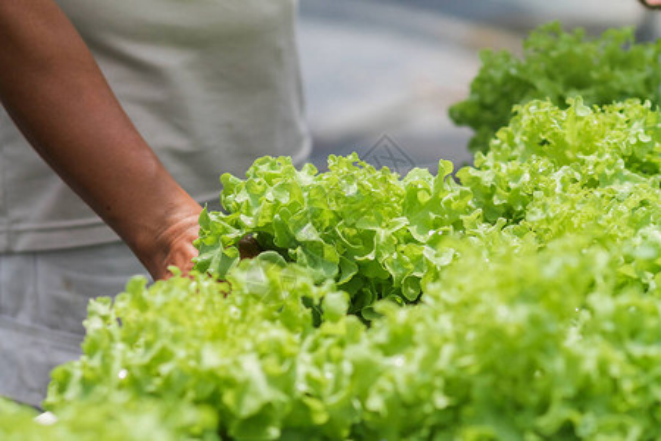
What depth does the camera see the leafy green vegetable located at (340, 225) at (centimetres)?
Estimated at 113.9 centimetres.

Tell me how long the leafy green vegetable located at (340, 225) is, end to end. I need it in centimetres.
I'd say 25.0 centimetres.

